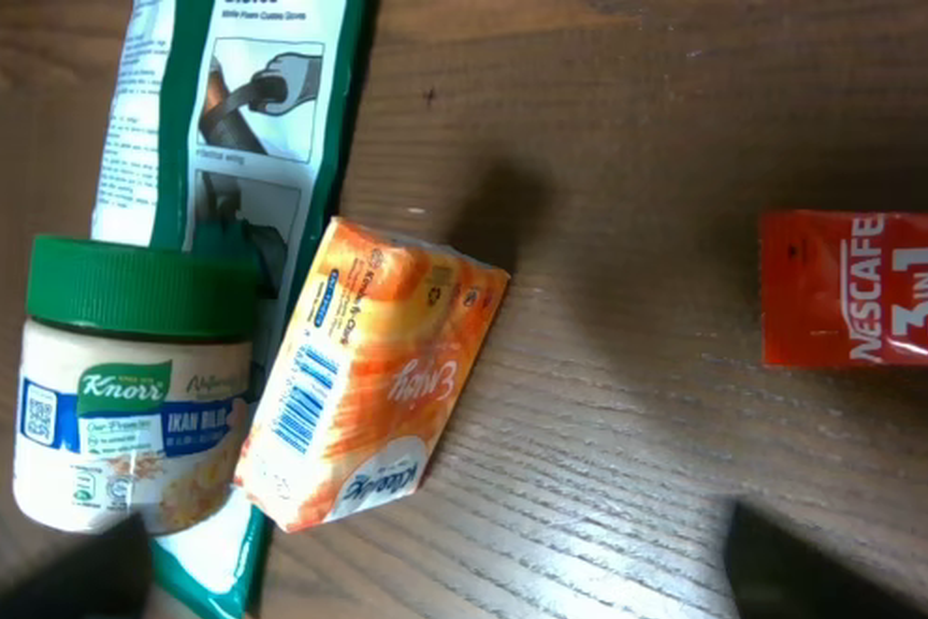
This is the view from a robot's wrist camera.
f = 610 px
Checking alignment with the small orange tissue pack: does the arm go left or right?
left
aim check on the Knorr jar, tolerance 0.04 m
Nope.
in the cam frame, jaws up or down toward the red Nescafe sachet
up
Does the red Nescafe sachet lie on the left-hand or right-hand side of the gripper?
right
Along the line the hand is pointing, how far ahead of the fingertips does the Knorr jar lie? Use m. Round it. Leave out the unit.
0.07
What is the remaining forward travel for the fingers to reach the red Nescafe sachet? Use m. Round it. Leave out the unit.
0.04
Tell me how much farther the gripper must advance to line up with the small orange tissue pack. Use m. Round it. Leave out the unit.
0.05
